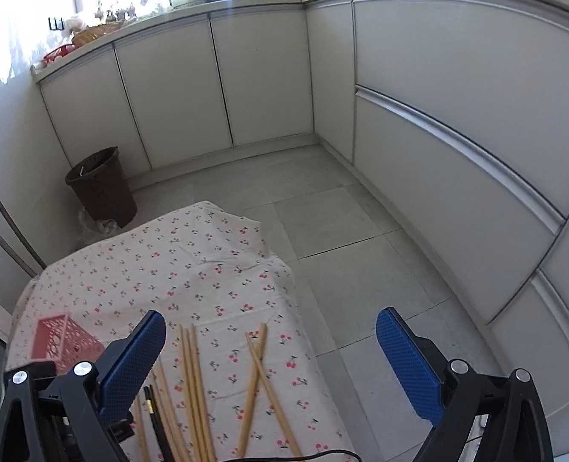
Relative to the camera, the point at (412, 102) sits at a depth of 22 in.
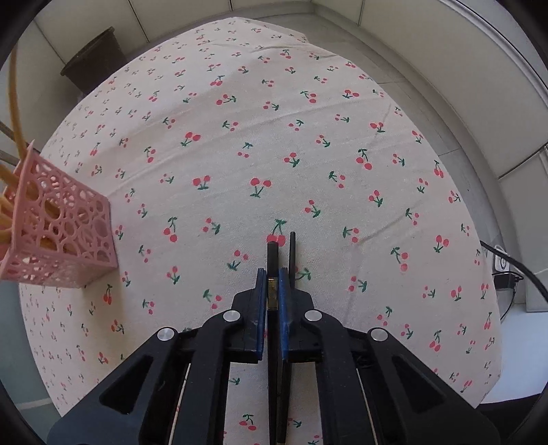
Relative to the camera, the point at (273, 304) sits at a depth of 5 in.
